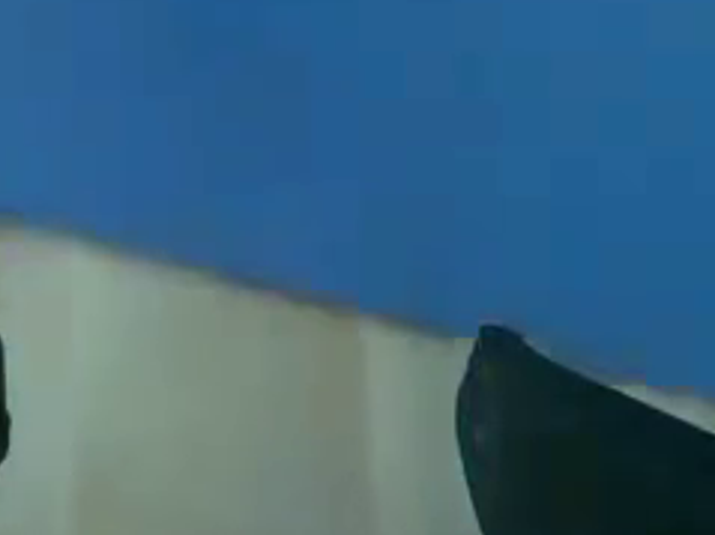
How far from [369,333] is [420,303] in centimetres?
1.0

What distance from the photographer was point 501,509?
102 mm

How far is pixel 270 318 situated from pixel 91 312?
3.0cm

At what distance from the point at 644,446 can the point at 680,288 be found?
0.342ft

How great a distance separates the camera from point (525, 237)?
18.0cm

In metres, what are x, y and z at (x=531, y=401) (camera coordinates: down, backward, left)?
(0.012, -0.095, -0.015)

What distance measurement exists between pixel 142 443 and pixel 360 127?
0.071 metres

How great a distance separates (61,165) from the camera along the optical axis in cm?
16.5

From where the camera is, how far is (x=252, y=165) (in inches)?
6.83

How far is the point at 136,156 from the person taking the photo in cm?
16.9

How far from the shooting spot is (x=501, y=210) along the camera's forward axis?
181 millimetres

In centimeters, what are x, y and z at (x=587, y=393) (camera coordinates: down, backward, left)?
(1.1, -9.5, -2.0)

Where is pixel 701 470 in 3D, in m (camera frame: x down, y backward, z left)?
(0.015, -0.081, -0.025)

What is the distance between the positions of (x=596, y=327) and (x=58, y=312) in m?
0.090

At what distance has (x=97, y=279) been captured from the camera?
0.159 meters

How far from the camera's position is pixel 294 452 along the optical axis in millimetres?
157

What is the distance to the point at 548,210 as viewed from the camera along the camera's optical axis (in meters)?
0.183

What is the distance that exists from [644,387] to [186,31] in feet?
0.331
